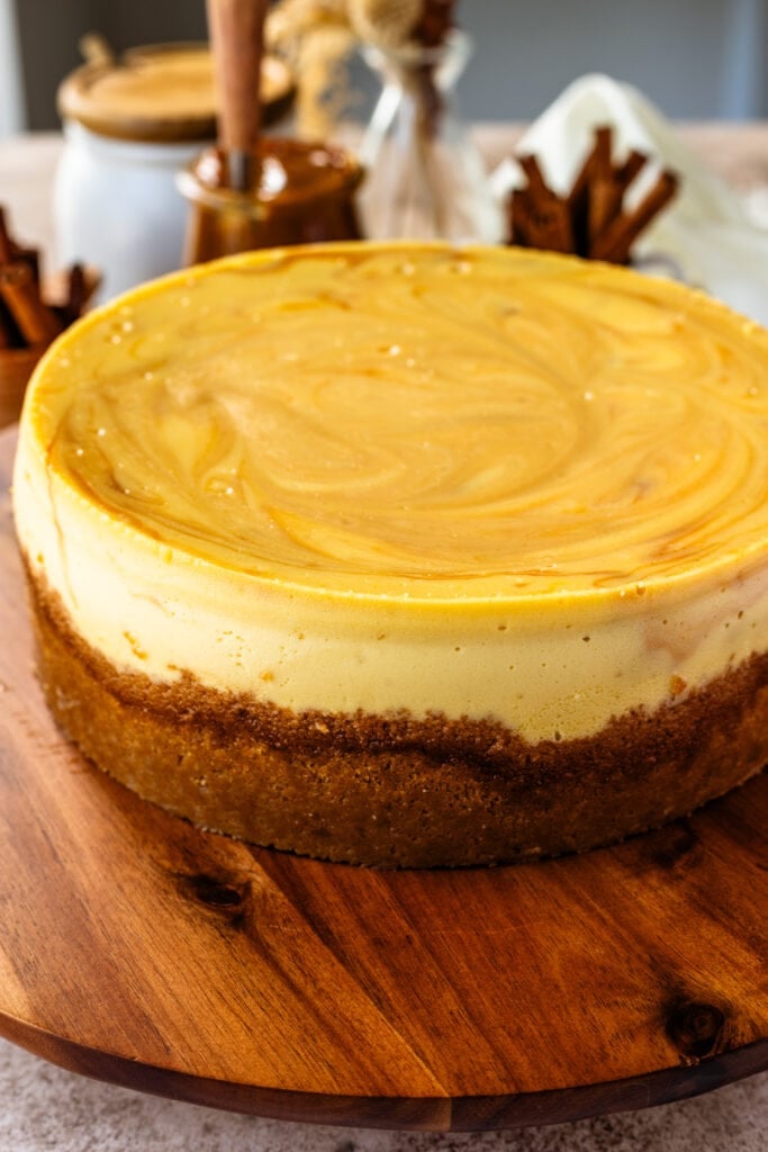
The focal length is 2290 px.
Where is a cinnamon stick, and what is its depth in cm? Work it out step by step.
Position in the image: (634, 222)
Edges: (601, 259), (675, 176)
Span in the image = √((675 − 601)² + (259 − 176)²) = 111 px
Physical span ≈ 4.9 cm
Depth = focal length × physical span ÷ span in the image = 2290 × 4.9 ÷ 111 = 101.1 cm
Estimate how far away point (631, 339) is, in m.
0.871
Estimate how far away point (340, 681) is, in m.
0.737
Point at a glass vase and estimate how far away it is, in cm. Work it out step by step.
Position in the image: (424, 150)
Edges: (410, 44), (435, 237)
Span in the image = √((435 − 410)² + (237 − 44)²) = 195 px
Physical span ≈ 9.3 cm
Depth = focal length × physical span ÷ span in the image = 2290 × 9.3 ÷ 195 = 109.2 cm
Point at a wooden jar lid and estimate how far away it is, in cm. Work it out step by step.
Position in the image: (159, 95)
Edges: (57, 99), (290, 88)
Span in the image = √((290 − 57)² + (99 − 88)²) = 233 px
Physical span ≈ 11.2 cm
Depth = focal length × physical span ÷ span in the image = 2290 × 11.2 ÷ 233 = 110.1 cm
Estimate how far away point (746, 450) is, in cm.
80.4
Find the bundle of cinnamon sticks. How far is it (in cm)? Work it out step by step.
Position in the image: (588, 205)
Edges: (509, 223), (677, 186)
Span in the image = √((677 − 509)² + (223 − 186)²) = 172 px
Physical span ≈ 7.5 cm
Depth = focal length × physical span ÷ span in the image = 2290 × 7.5 ÷ 172 = 99.9 cm
